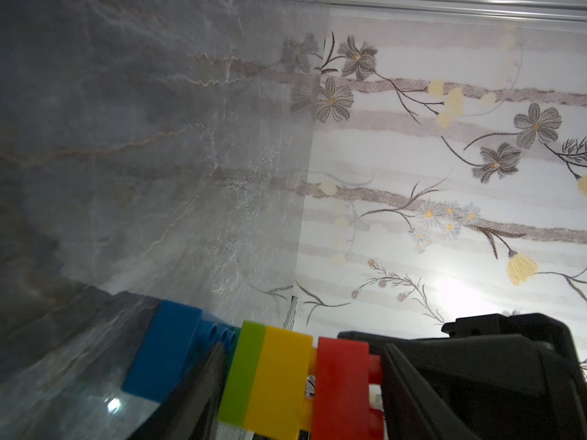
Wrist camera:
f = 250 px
<question>If the photo were read like a map with north at the top, which of the yellow brick near (273, 414) or the blue lego brick near (185, 329) would be further north?</question>
<answer>the blue lego brick</answer>
<question>Is the gripper's horizontal pixel coordinate smaller or larger than the blue lego brick near (185, 329)'s, when x is measured from the left edge of the camera image?</question>
<answer>larger</answer>
